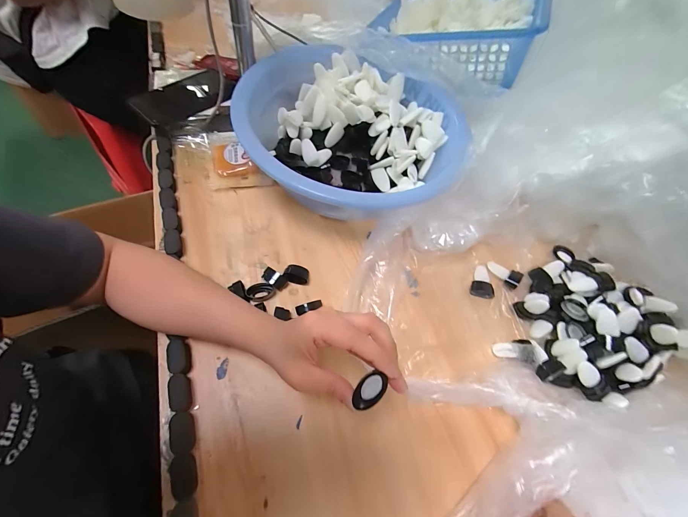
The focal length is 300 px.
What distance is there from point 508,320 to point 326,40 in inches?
21.21

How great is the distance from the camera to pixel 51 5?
23.14 inches

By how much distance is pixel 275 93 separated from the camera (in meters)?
0.501

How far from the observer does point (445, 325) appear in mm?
393

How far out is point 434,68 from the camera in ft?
1.729

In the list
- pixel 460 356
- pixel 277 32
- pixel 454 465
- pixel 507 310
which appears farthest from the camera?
pixel 277 32

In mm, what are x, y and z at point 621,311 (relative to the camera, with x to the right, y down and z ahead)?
(361, 69, 388)

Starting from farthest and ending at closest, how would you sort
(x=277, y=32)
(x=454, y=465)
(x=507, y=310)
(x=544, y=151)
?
(x=277, y=32) → (x=544, y=151) → (x=507, y=310) → (x=454, y=465)

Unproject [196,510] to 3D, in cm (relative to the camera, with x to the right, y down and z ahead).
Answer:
(-13.7, 23.3, 27.4)

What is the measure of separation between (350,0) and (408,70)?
44.6cm

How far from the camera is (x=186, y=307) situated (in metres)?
0.303

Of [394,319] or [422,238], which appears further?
[422,238]

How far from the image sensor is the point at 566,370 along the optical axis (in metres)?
0.369

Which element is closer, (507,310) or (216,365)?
(216,365)

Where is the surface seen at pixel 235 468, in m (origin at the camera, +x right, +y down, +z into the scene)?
(-0.110, 0.210, 0.297)

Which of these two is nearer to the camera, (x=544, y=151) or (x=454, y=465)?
(x=454, y=465)

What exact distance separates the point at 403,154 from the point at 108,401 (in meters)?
0.525

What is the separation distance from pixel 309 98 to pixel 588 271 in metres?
0.515

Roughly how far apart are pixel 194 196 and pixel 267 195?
0.111m

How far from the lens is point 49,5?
586mm

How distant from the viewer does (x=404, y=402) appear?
0.344 meters

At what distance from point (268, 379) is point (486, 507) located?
0.254 metres

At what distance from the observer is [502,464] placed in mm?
310
